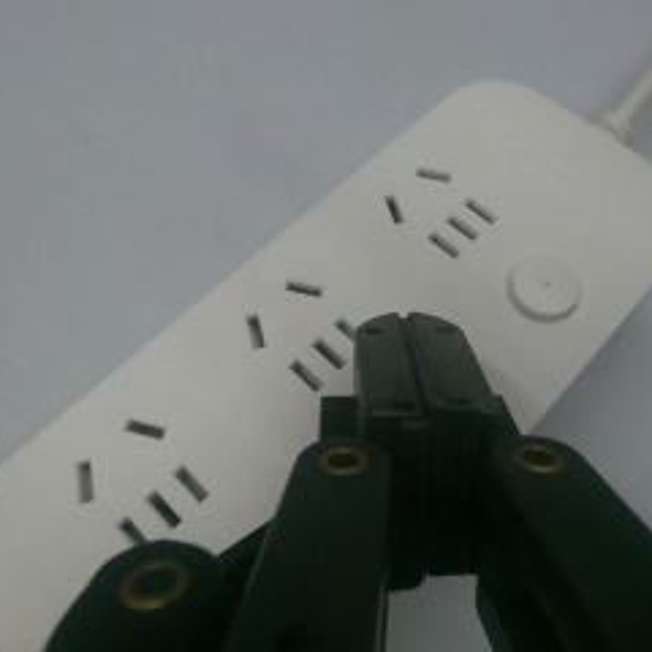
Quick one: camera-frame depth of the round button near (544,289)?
Depth: 12.3 cm.
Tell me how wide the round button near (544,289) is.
The round button near (544,289): about 1.5 cm.
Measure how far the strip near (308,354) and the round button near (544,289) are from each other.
About 5.1 cm.
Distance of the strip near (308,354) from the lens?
It's roughly 11.8 cm from the lens.
